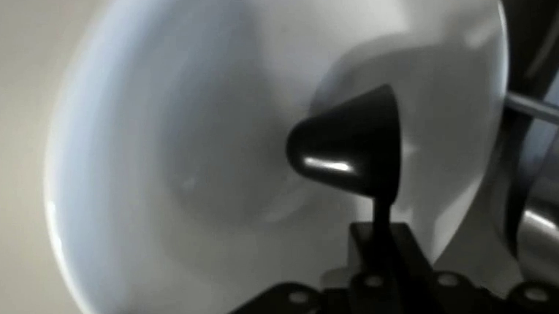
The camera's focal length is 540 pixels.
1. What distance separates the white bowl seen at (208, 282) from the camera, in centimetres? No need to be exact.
16
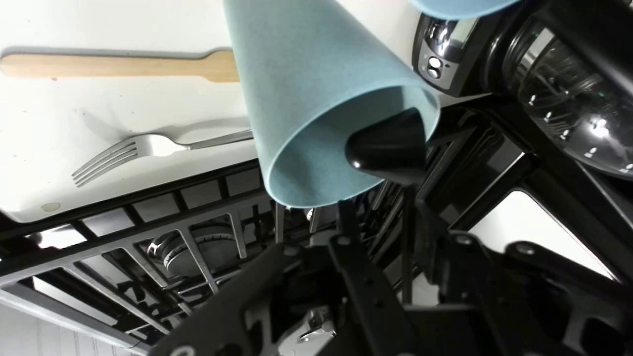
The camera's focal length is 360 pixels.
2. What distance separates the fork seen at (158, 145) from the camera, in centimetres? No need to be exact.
30
